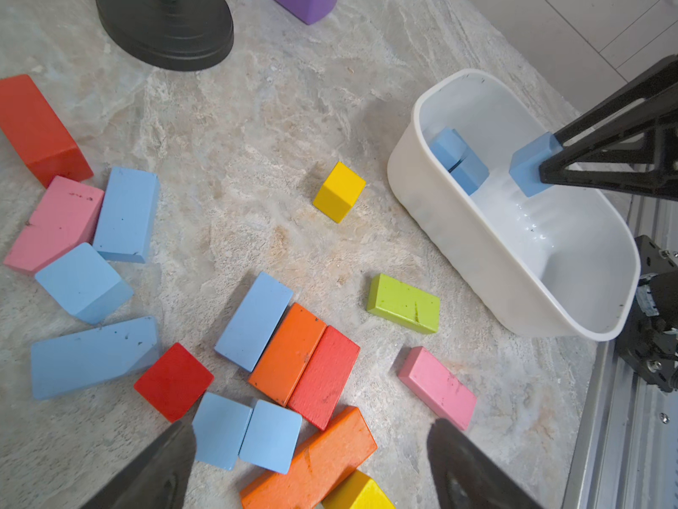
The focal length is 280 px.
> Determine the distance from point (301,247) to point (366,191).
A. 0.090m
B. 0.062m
A
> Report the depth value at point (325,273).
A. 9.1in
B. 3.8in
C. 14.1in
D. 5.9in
A
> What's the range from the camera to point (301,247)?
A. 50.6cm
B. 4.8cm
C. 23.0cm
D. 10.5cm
C
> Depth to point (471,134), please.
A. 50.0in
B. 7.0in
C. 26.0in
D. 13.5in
D
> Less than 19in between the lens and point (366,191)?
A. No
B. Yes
B
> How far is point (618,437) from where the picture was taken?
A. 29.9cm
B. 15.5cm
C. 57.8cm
A
